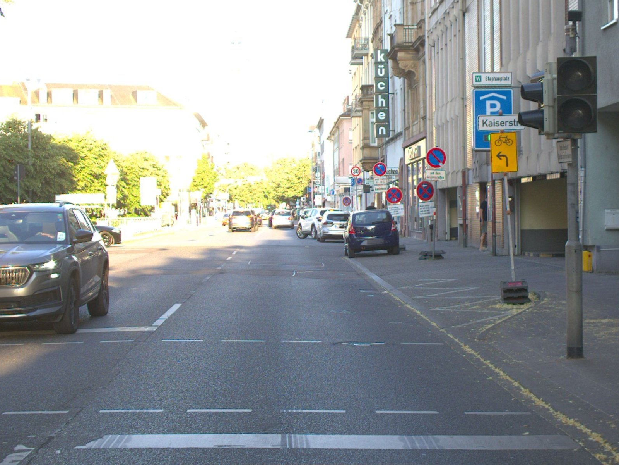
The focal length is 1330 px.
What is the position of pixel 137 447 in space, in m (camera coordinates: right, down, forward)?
(-1.12, 1.38, 8.60)

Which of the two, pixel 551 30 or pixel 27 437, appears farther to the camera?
pixel 551 30

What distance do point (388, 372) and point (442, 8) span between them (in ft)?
144

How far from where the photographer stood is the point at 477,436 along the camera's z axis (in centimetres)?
914

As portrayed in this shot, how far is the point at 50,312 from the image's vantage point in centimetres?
1635

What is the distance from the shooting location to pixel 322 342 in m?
15.3

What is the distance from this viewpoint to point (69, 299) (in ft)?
54.0

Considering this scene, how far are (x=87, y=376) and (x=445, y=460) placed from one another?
16.4 ft

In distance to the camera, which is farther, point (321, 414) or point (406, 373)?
point (406, 373)

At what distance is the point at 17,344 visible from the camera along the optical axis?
1543 centimetres

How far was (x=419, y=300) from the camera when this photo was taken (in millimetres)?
22681

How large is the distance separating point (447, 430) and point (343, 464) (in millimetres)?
1506

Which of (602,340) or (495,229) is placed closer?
(602,340)

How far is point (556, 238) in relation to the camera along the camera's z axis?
37.9 meters

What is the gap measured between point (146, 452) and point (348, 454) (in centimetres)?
129

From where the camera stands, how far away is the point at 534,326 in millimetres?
16657

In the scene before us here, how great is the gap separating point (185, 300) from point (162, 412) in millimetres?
11786

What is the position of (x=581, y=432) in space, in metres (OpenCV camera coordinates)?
(1.90, 1.38, 9.25)

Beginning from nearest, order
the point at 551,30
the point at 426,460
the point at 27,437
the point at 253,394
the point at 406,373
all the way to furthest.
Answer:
the point at 426,460, the point at 27,437, the point at 253,394, the point at 406,373, the point at 551,30

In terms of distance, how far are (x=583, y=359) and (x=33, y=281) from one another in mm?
6888

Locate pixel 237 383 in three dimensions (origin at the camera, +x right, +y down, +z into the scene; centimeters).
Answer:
(-64, 132, 1174)

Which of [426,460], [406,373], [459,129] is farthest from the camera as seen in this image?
[459,129]

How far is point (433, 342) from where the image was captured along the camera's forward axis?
15.7 meters
